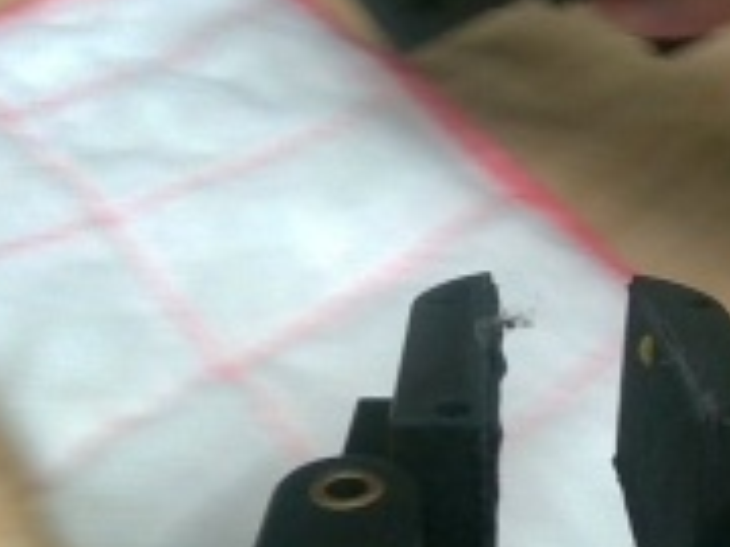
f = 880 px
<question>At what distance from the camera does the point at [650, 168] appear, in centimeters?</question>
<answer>23.9 centimetres</answer>
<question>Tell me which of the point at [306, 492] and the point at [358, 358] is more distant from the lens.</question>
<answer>the point at [358, 358]</answer>
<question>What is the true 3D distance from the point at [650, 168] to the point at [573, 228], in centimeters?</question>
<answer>3.8 centimetres</answer>
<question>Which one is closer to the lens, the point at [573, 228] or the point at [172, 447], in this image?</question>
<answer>the point at [172, 447]</answer>
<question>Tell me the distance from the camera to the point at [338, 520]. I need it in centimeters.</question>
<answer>6.6 centimetres</answer>
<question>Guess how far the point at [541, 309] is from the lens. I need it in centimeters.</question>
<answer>19.6 centimetres</answer>
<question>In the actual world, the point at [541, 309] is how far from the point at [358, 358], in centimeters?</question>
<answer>4.5 centimetres</answer>
